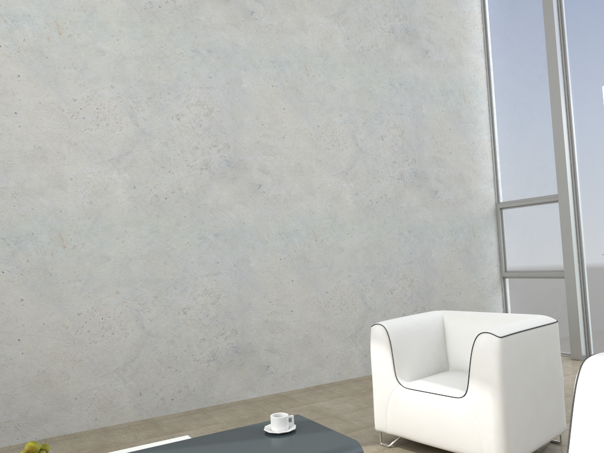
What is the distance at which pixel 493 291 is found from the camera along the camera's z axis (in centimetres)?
577

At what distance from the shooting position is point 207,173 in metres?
4.16

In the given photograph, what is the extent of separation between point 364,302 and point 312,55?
2321 millimetres

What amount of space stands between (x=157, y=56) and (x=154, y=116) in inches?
18.7

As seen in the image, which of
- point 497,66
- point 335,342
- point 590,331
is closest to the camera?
point 335,342

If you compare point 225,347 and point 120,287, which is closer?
point 120,287

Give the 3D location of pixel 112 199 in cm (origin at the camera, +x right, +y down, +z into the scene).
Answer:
(-137, -19, 377)

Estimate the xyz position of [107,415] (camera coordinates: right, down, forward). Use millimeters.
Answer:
(-1351, 1314, 3635)

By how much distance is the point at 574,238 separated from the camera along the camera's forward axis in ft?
16.7

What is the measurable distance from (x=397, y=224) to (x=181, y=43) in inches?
101

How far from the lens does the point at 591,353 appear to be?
16.5 ft

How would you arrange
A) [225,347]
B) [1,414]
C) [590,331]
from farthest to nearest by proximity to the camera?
[590,331], [225,347], [1,414]

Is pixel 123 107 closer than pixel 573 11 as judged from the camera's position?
Yes

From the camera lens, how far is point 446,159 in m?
5.56

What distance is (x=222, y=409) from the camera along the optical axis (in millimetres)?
3924

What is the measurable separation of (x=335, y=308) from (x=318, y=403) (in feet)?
3.14

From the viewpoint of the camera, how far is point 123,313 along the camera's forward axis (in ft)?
12.3

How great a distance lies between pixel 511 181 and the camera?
18.9ft

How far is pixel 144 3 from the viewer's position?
13.1ft

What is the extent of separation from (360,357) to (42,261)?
9.12ft

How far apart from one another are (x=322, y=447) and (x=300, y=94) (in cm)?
339

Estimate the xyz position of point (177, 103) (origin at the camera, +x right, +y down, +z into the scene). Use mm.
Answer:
(-973, -959, 4078)
